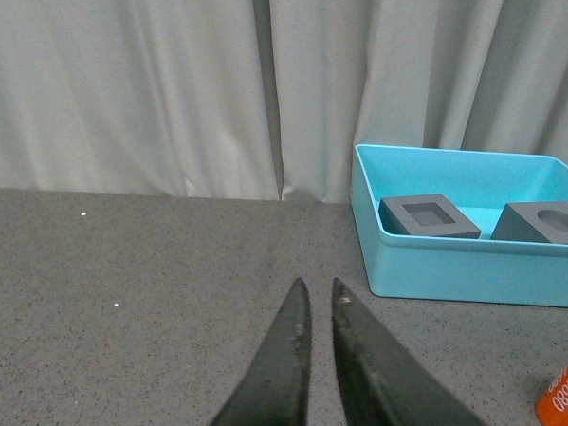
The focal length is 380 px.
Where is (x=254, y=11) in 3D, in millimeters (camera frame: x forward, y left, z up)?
(506, 39, 267)

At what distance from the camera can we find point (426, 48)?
519 mm

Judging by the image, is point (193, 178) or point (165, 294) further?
point (193, 178)

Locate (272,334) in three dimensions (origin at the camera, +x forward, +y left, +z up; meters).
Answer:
(0.076, 0.002, -0.025)

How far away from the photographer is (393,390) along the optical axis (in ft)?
0.205

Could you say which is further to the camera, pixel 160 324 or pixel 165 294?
pixel 165 294

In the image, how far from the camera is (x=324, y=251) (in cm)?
54.3

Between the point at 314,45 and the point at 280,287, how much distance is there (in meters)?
0.322

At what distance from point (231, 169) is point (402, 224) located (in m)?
0.299

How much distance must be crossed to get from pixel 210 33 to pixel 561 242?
0.515 m

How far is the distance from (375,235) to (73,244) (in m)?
0.415

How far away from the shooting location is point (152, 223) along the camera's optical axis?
0.583 metres

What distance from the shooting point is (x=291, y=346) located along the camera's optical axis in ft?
0.237

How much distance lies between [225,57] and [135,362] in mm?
404

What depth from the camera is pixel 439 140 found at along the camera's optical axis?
0.619 meters

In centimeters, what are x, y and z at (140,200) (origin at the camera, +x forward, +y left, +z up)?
(63.5, 24.2, 2.1)

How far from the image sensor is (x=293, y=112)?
547 mm

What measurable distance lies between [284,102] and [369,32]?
0.146 meters

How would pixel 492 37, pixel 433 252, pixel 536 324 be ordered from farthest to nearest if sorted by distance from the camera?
pixel 492 37 → pixel 536 324 → pixel 433 252

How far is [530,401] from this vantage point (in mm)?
363

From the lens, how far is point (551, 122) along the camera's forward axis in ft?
2.068

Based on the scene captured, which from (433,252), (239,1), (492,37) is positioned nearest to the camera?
(433,252)

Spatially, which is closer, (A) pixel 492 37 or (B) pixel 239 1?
(B) pixel 239 1
